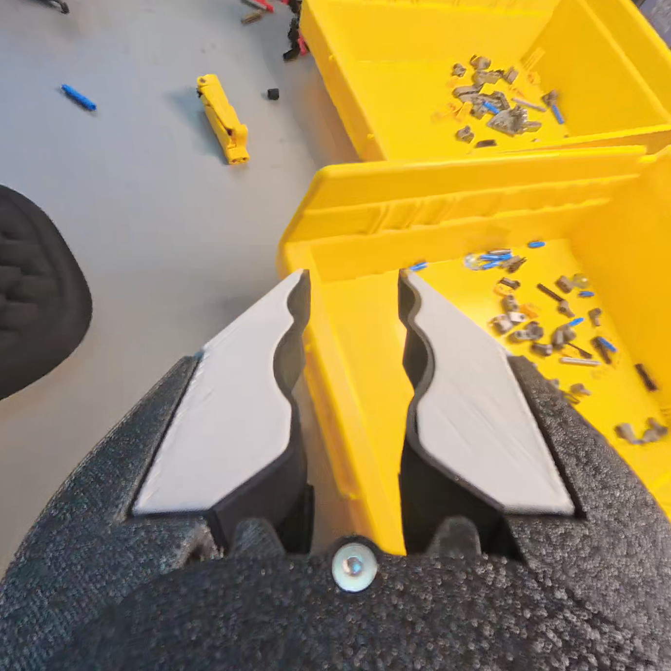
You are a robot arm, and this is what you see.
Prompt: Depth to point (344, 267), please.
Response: 26 cm

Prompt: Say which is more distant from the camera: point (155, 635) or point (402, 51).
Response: point (402, 51)

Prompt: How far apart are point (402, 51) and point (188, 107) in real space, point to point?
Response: 21 cm

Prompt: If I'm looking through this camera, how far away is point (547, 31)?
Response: 39 cm

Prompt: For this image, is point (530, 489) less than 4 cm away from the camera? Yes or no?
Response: no

